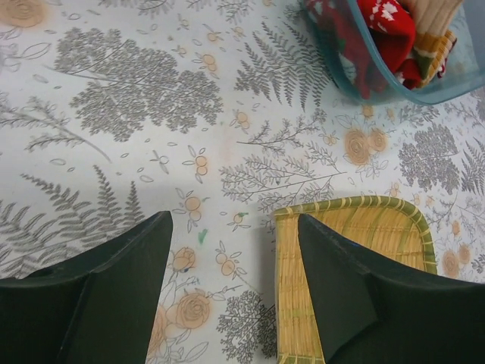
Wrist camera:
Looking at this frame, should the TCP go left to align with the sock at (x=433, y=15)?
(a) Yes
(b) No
b
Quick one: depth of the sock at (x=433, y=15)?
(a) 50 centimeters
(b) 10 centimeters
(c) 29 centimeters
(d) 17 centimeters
c
